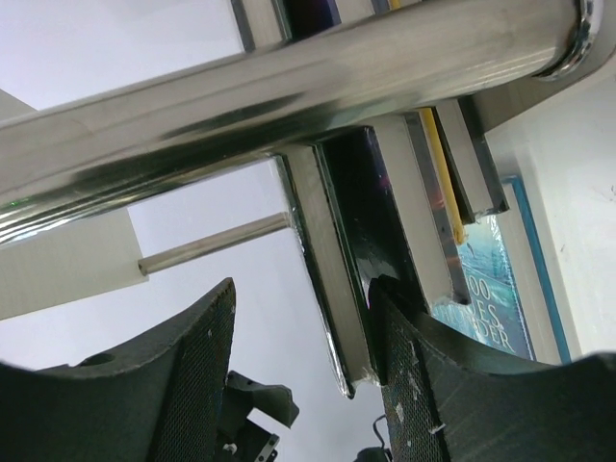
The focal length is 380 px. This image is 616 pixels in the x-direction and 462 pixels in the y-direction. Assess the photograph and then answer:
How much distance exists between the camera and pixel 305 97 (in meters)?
0.085

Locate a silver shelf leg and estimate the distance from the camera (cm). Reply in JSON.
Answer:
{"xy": [290, 78], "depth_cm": 8.3}

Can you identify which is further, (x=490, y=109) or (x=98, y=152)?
(x=490, y=109)

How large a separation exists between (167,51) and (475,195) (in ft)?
2.104

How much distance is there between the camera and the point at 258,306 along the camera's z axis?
876 millimetres

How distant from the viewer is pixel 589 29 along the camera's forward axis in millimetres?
88

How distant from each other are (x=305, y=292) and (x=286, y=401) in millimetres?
493

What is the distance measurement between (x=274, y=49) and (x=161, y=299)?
85.0cm

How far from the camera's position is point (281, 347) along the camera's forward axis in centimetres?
88.3

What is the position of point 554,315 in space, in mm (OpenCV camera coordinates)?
(152, 51, 228)

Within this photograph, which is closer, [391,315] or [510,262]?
[391,315]

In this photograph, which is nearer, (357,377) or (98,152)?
(98,152)

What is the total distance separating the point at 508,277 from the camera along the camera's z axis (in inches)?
8.62

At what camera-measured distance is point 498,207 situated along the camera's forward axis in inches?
5.27

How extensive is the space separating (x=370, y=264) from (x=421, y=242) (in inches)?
1.11

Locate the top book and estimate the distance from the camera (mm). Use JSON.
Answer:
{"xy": [332, 290], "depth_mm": 116}

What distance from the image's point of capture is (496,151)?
23.0cm

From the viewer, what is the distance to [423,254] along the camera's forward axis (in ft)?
0.381

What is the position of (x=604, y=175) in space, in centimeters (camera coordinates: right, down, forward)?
(13.3, -2.5, 16.6)
